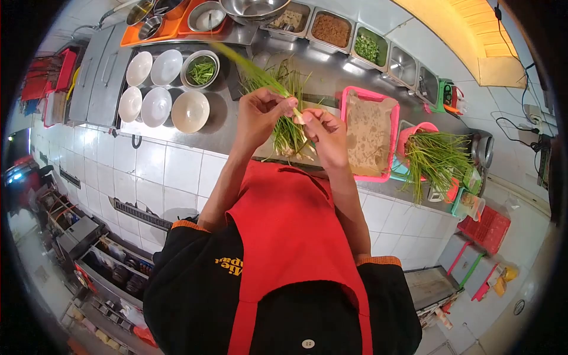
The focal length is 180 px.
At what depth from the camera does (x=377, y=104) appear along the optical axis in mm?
631

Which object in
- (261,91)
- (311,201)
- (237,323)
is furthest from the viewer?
(311,201)

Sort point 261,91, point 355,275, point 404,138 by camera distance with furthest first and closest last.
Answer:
1. point 404,138
2. point 261,91
3. point 355,275

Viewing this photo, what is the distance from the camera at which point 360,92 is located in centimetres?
56.9

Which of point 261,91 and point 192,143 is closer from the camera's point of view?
point 261,91

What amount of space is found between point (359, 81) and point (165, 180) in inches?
71.05

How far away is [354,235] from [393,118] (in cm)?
52.3

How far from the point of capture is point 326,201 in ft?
1.35

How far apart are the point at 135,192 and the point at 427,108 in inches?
102.10

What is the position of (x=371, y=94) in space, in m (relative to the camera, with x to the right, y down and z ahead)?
(0.321, -0.324, 0.572)

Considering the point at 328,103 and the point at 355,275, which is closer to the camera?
the point at 355,275

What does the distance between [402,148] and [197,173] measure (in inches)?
62.32

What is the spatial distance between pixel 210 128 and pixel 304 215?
0.51 meters

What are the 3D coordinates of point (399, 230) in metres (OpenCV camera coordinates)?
(1.475, 0.639, 1.952)

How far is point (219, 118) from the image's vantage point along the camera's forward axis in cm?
63.6

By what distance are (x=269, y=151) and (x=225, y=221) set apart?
326mm

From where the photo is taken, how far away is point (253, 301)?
7.00 inches

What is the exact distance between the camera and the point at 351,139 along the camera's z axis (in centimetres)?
66.6

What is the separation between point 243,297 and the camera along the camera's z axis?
0.18 metres

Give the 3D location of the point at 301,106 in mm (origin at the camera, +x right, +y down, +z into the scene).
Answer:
(58, -262, 597)

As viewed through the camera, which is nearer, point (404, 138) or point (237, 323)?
point (237, 323)

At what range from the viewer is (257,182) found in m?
0.40

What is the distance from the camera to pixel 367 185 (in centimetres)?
74.3
